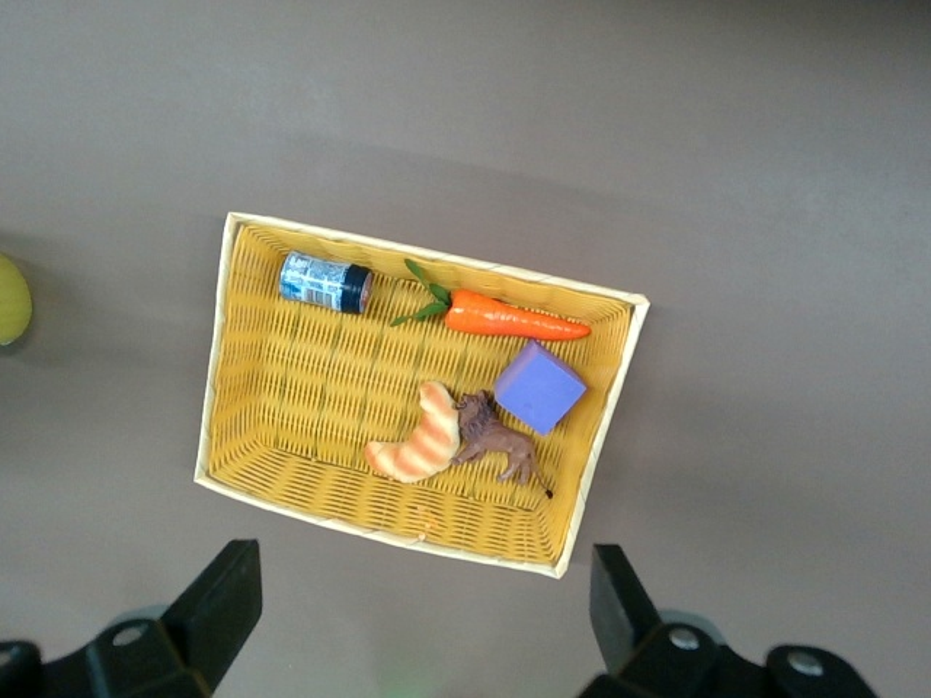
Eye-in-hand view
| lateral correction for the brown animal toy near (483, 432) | Right. |
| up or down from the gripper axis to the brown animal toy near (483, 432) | Down. |
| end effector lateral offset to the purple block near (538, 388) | Right by 8.0 cm. |
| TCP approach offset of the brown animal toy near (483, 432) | 40.7 cm. |
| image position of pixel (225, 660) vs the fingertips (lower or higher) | Lower. |
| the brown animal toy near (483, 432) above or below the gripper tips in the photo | Above. |
